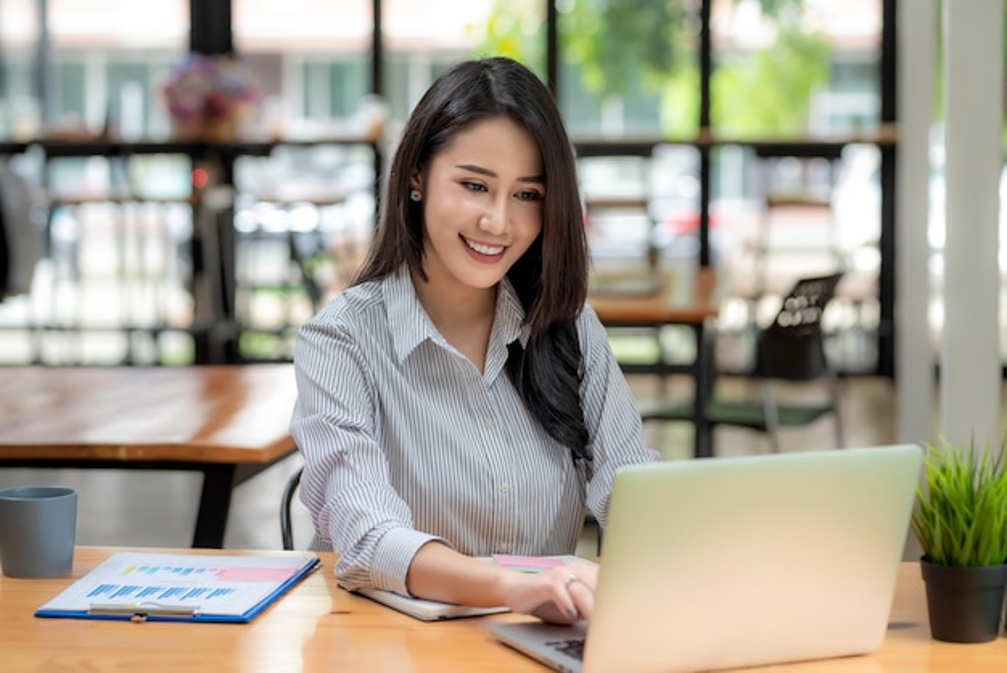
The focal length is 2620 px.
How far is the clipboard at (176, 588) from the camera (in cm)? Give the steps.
Endpoints: (35, 615), (318, 561)
Physical size ≈ 29.9 cm
Apparent size = √((318 − 35)² + (615 − 561)²) = 288 px
Depth = focal length × physical size / apparent size = 2620 × 29.9 / 288 = 272.0 cm
